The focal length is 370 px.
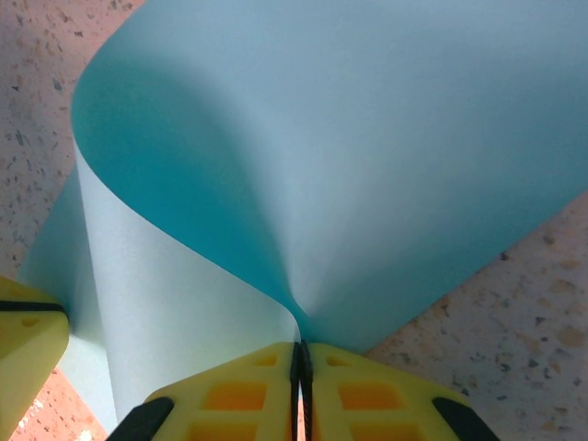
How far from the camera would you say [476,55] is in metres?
0.068

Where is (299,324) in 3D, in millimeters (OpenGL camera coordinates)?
(1, -26, -92)

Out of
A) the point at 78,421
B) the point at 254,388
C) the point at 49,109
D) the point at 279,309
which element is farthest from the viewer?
the point at 78,421

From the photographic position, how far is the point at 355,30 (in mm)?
75

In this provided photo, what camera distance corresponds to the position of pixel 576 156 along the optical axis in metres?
0.065

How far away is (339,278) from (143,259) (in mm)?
61

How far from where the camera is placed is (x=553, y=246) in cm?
6.9

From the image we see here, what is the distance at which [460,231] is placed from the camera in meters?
0.074

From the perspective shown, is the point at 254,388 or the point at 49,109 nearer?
the point at 254,388

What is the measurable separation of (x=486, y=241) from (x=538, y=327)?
0.066 ft

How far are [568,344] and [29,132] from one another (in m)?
0.160

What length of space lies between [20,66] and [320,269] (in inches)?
4.56

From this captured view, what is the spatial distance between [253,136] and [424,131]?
0.039 meters

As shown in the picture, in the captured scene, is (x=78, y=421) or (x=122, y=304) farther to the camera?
(x=78, y=421)

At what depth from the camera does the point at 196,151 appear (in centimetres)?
9.6

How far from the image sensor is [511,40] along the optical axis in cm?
6.5

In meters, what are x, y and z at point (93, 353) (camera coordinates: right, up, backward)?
(-0.071, -0.047, -0.128)

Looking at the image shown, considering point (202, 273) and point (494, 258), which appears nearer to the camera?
point (494, 258)

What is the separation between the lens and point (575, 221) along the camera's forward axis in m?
0.067

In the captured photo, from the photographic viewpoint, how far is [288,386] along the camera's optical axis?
0.066 metres

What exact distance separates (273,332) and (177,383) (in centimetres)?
3.3

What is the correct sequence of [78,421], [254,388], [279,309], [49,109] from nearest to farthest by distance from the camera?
[254,388] < [279,309] < [49,109] < [78,421]

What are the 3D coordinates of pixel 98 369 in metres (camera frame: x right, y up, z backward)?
(-0.070, -0.054, -0.128)
